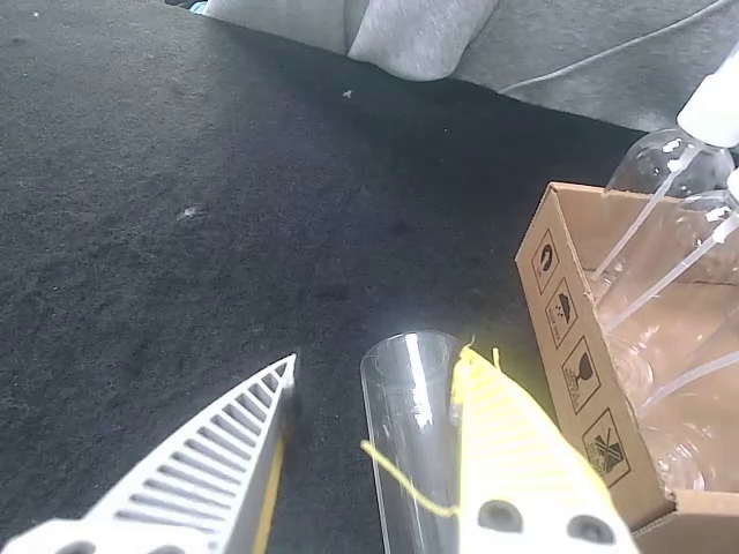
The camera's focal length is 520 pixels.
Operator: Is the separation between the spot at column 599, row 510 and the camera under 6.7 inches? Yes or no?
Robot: Yes.
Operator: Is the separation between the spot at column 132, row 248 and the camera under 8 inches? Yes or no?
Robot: No.
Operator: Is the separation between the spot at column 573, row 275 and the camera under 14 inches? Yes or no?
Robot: Yes.
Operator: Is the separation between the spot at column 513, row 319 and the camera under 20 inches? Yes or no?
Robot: Yes.
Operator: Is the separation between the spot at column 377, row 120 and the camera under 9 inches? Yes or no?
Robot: No.
